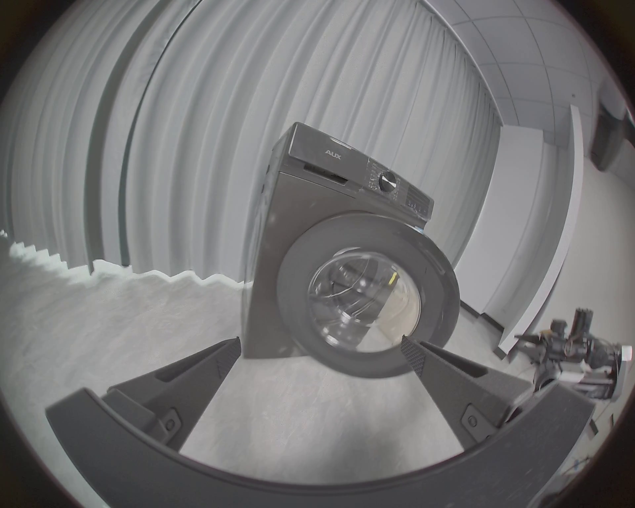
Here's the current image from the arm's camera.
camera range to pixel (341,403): 21.8 inches
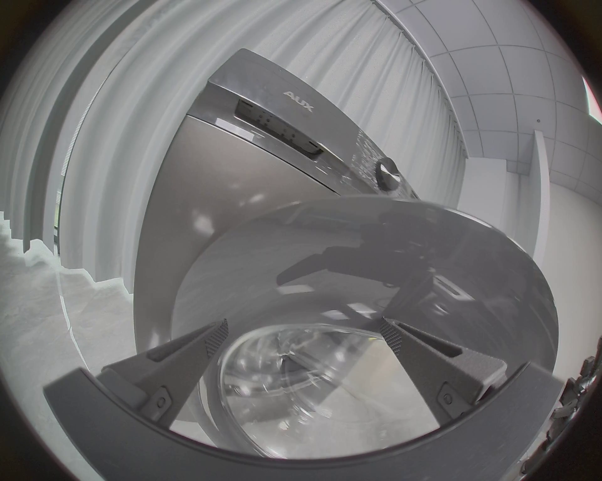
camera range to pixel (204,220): 6.8 inches
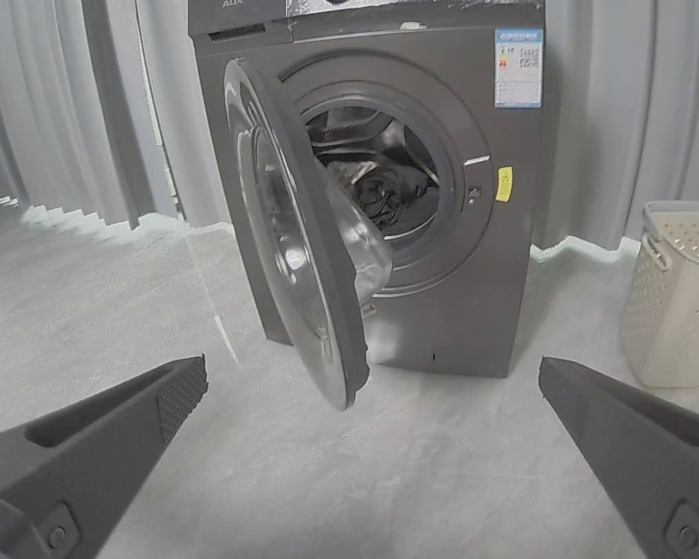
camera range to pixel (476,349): 28.9 inches
